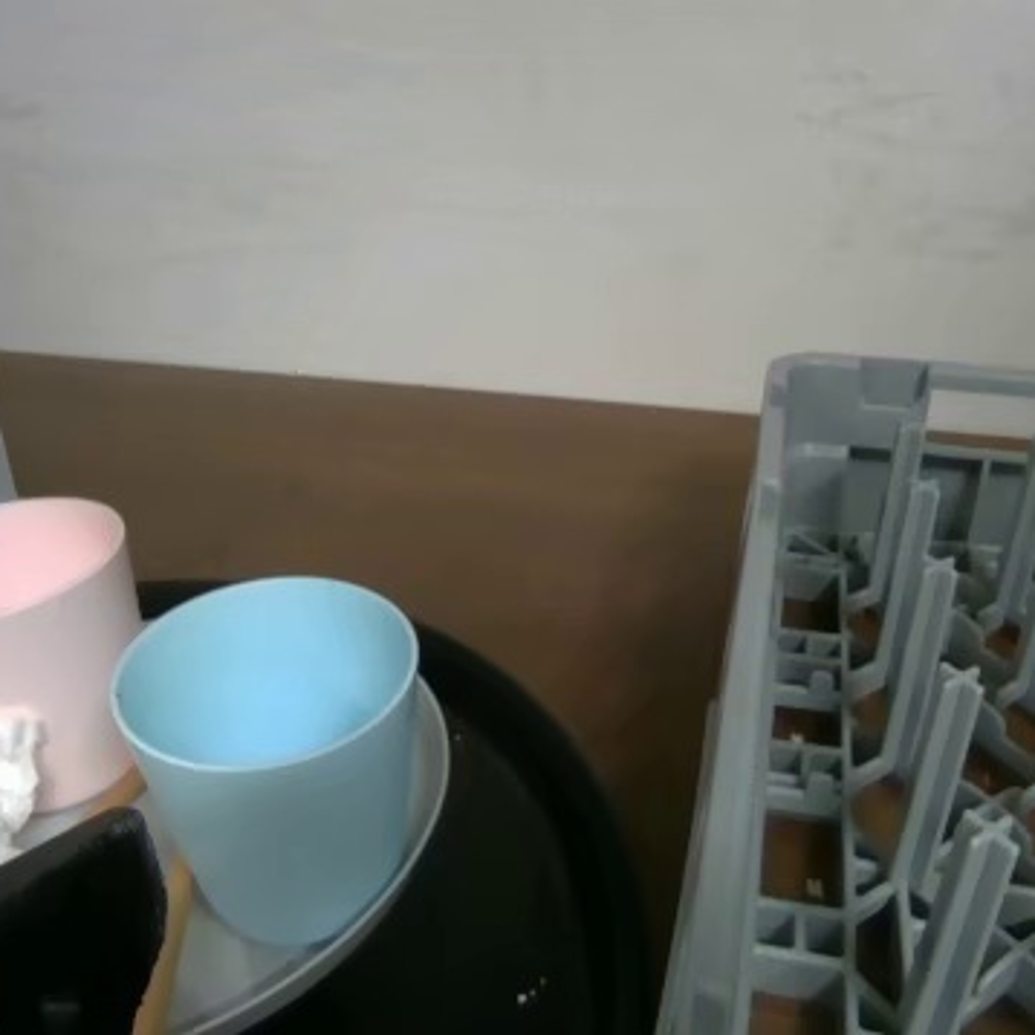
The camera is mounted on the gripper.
If you pull the pink cup at <4, 660> toward the centre of the photo, on which side of it are you, right or left?
Answer: Right
To increase the gap between the pink cup at <4, 660> and the small blue cup at <267, 680> by moving only the pink cup at <4, 660>, do I sweep it left or right in the image?
Answer: Left
